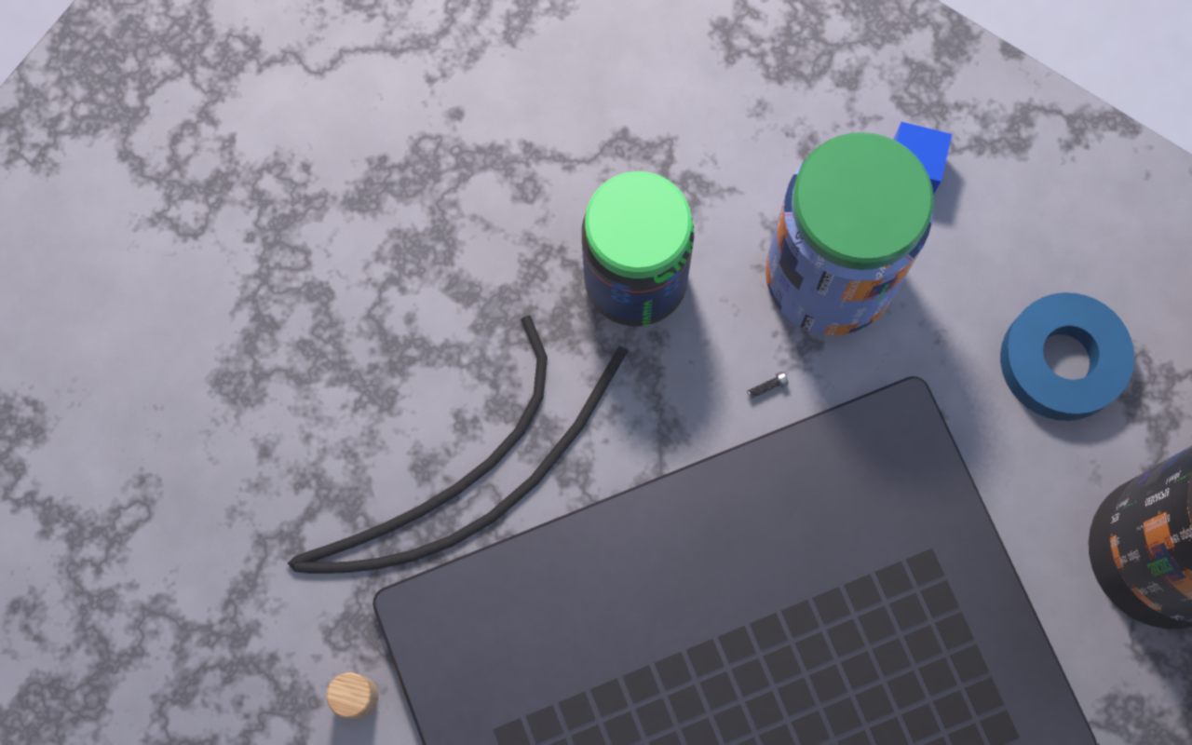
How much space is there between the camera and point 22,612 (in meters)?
0.863

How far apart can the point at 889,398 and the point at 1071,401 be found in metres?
0.102

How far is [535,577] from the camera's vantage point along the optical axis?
2.797 feet

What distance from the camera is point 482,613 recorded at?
0.848m

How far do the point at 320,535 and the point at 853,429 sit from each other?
0.310m

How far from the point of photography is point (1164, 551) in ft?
2.469

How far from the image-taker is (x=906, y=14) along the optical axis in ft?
3.113

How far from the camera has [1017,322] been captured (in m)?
0.878

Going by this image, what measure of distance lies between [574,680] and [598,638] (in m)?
0.026

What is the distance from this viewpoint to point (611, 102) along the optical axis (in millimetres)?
936

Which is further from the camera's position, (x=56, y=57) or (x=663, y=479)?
(x=56, y=57)

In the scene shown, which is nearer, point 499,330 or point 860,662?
point 860,662

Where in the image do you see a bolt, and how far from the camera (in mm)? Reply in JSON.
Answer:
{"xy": [768, 386], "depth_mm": 883}

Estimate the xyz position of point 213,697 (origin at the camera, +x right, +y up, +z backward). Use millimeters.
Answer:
(-213, -181, -850)

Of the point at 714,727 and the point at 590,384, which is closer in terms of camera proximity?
the point at 714,727

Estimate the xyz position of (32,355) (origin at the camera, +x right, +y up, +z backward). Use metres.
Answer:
(-0.333, 0.010, -0.901)

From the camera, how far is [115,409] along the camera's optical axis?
0.892 meters

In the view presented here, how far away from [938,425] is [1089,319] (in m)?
0.107
